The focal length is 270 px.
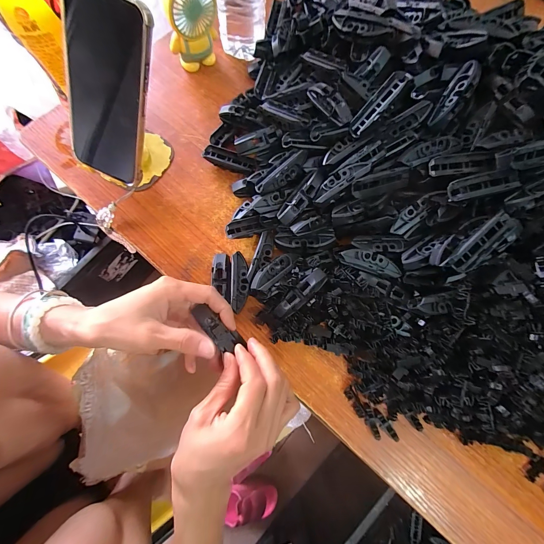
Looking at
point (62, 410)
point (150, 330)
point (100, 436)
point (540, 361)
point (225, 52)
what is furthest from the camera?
point (225, 52)

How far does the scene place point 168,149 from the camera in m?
0.371

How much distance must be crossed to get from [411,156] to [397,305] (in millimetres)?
168

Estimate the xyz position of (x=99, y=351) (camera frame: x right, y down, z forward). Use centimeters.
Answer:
(-19.7, 9.1, 30.7)

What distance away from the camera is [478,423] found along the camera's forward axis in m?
0.275

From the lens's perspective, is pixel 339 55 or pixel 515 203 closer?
pixel 515 203

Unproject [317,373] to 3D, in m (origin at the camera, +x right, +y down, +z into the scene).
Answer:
(0.052, 0.115, 0.308)

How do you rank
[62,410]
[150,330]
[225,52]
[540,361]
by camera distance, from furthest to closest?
1. [225,52]
2. [62,410]
3. [540,361]
4. [150,330]

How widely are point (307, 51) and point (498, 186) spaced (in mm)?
294

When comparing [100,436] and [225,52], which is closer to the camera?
[100,436]

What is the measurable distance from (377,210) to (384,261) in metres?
0.060

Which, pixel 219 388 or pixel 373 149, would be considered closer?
pixel 219 388

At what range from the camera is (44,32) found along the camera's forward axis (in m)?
0.269

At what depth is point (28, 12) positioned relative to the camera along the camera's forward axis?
252 millimetres

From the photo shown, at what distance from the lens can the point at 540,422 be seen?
0.280 m

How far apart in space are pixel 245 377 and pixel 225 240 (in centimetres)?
18.5

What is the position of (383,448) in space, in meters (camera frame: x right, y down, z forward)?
(0.121, 0.192, 0.293)

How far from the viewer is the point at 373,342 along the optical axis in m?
0.297

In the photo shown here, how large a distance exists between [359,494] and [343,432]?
1.667 feet

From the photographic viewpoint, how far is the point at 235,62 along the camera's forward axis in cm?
42.5

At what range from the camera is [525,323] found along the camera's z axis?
0.855 ft

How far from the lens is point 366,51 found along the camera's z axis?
327mm

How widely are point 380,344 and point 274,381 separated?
0.471 feet
